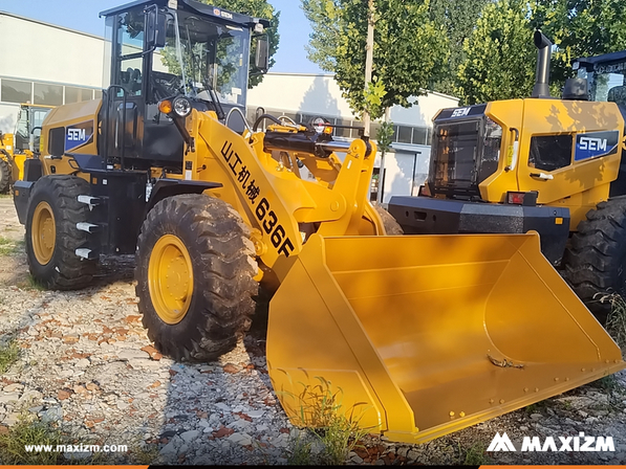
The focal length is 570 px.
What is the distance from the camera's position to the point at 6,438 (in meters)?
2.97

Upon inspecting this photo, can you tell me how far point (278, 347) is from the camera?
3.33 meters

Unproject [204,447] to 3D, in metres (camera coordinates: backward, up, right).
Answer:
(-3.08, -1.16, -0.59)

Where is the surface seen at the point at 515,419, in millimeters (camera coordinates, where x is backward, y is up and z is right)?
(-3598, -1170, 1280)

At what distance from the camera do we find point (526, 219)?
546 cm

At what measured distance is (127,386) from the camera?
3.82m

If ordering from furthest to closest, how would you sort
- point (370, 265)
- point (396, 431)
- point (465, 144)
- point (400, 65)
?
point (400, 65) > point (465, 144) > point (370, 265) > point (396, 431)

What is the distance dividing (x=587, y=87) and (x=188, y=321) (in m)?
5.66

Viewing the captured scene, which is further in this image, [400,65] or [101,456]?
[400,65]

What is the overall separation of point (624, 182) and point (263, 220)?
4276mm

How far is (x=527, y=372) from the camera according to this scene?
3801 mm

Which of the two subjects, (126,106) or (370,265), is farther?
(126,106)

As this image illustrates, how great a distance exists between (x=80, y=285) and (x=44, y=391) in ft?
8.65

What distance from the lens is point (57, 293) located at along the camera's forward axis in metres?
6.09

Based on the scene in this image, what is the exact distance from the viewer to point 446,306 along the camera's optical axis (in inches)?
165

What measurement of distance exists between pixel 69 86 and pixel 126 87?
1908cm

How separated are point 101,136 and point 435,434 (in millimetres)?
5395

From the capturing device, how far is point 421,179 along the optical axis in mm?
21981

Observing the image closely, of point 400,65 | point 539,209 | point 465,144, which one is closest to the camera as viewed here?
point 539,209

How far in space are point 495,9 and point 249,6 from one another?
19.4 ft

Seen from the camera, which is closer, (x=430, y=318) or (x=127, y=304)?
(x=430, y=318)

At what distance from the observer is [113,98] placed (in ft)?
20.4

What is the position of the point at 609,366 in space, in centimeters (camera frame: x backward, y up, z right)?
(-370, -86, 193)
